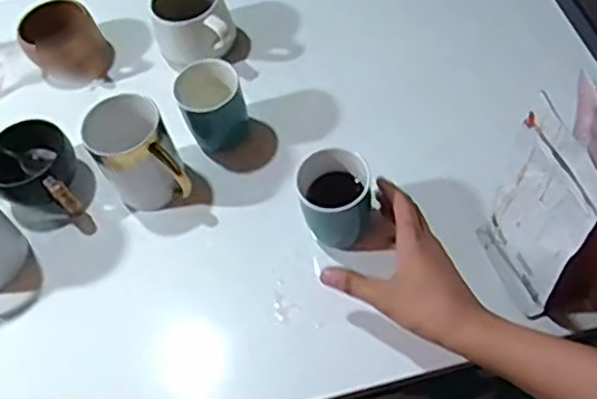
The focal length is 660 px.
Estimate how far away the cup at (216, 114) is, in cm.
67.8
